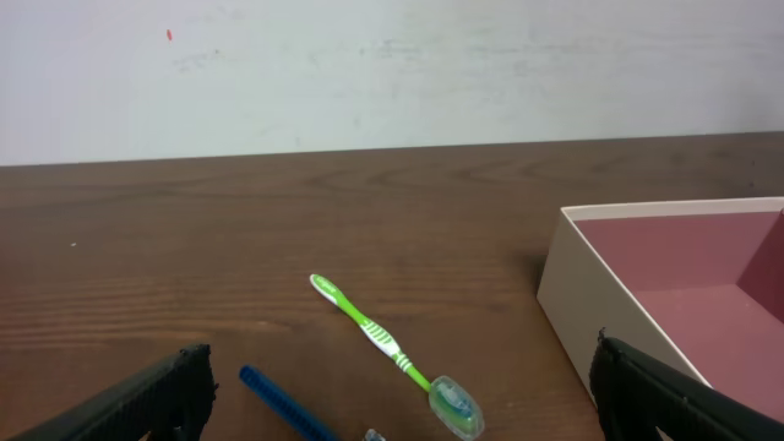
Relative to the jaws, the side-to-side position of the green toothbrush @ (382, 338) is 0.008 m to the left.
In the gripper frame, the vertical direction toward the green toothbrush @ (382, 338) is down.
